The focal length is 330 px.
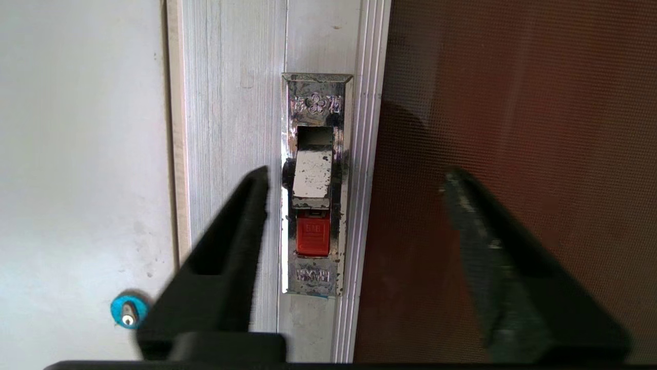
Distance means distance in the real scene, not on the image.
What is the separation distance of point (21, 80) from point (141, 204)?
0.559 ft

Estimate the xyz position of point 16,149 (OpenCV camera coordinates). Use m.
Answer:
(-0.344, -0.039, 0.363)

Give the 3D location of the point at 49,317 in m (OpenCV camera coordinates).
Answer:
(-0.353, 0.164, 0.415)

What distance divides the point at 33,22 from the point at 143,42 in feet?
0.37

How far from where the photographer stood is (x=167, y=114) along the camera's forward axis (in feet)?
1.11

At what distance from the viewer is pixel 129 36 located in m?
0.32

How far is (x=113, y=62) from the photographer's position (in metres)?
0.33

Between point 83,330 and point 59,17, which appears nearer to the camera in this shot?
point 59,17

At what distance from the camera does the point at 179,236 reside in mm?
374

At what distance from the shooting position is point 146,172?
0.36m

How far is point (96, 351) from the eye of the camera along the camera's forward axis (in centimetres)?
42.4

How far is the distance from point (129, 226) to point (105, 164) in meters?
0.07

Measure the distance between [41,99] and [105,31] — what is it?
0.10m

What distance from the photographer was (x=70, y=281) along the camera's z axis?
15.77 inches

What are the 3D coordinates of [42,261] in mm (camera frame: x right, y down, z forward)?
(-344, 90, 396)

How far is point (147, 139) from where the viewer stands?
0.35 meters

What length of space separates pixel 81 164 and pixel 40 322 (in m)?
0.22

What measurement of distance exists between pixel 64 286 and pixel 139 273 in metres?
0.10

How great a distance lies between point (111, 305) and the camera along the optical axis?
1.312 feet
